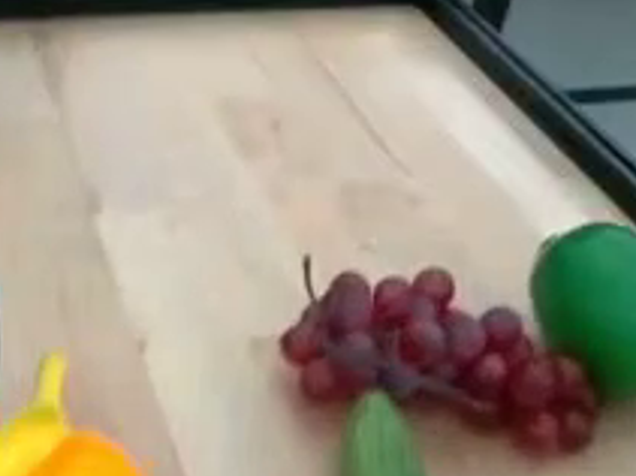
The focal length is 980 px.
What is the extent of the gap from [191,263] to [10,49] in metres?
0.222

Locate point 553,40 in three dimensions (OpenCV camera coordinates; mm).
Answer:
(643, -547, 2693)

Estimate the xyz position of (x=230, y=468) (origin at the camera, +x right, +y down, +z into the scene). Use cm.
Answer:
(-3.5, 8.9, 38.7)

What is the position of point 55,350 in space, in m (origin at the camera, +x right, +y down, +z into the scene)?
(-0.112, 0.048, 0.415)

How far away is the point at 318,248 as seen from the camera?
19.70 inches

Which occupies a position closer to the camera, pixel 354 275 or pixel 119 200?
pixel 354 275

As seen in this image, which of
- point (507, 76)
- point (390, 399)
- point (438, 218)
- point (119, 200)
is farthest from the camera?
point (507, 76)

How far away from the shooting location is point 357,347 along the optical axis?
401mm

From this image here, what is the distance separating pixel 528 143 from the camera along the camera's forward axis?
62.1 cm

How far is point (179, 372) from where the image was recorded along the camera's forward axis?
420 millimetres

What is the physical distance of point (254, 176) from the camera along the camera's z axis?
21.18 inches

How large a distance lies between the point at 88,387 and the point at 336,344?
10.3cm

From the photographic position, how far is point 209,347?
43.2 cm

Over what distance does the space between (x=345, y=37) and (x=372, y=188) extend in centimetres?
17.7

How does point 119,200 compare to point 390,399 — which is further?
point 119,200

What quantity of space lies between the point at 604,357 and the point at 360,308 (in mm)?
107

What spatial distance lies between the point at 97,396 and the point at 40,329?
0.045 meters

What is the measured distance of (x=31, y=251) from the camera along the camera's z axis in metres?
0.458

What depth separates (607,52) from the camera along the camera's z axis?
2.702 meters

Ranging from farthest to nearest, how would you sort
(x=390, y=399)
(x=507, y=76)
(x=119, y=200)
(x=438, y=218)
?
(x=507, y=76) → (x=438, y=218) → (x=119, y=200) → (x=390, y=399)

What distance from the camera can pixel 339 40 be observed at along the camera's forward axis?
2.233ft

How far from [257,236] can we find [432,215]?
103 mm
